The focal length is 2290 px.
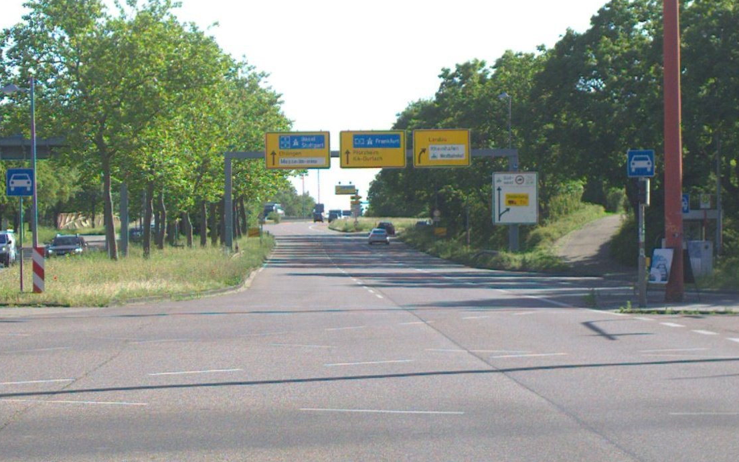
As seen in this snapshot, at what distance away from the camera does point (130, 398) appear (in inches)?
838

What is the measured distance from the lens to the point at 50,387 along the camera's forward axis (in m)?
23.1

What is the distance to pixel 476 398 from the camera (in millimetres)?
21754

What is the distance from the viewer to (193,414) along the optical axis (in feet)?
64.7

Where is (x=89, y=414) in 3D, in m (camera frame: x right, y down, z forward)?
(-2.39, 1.56, 19.49)

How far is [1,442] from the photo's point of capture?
17.0 meters

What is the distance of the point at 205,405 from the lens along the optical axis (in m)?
20.6

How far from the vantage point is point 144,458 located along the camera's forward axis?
15.9m

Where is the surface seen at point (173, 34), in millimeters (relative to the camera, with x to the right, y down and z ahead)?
(-6845, -6812, 79843)

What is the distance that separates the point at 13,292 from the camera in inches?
1948

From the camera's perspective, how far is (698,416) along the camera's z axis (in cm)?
1978

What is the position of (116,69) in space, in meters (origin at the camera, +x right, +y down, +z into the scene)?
(-8.75, -5.51, 78.99)
